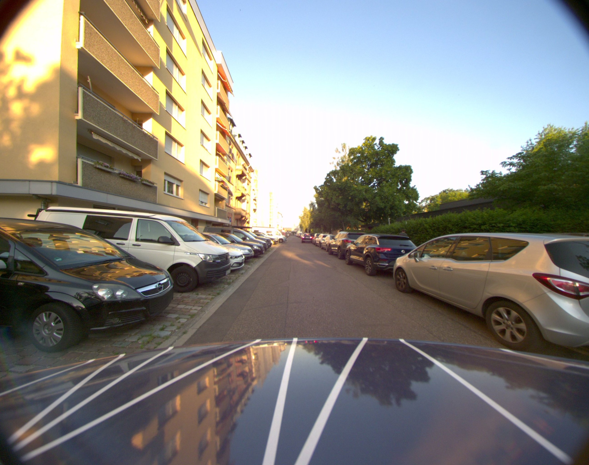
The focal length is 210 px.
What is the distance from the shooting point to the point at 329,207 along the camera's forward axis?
92.3 feet

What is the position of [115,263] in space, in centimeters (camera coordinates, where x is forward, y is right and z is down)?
(398, -347, 55)

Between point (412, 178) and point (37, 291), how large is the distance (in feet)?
93.3

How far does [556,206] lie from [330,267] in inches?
415

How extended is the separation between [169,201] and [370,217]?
20341 mm

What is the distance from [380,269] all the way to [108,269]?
6.92m

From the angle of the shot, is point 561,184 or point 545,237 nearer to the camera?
point 545,237

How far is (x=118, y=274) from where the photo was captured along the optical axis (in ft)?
11.3

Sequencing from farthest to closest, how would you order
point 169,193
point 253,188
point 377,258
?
point 253,188, point 169,193, point 377,258

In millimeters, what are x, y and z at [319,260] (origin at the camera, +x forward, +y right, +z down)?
(12548, 1460, 1542)

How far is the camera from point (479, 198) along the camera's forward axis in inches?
461

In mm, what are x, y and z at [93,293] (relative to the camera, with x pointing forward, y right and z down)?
(2802, -2735, 799)

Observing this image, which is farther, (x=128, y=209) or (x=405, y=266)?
(x=128, y=209)

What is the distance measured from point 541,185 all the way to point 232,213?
28408 mm

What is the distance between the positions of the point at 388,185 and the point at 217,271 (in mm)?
19250

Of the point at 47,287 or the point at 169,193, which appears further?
the point at 169,193

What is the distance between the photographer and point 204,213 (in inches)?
781

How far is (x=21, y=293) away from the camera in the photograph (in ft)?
8.44

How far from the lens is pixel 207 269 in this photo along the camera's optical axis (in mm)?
5254

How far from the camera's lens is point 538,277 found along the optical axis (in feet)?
8.34

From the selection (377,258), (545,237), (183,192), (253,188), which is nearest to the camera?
(377,258)

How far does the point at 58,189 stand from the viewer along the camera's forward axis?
6.94 m

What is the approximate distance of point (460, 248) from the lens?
3832mm
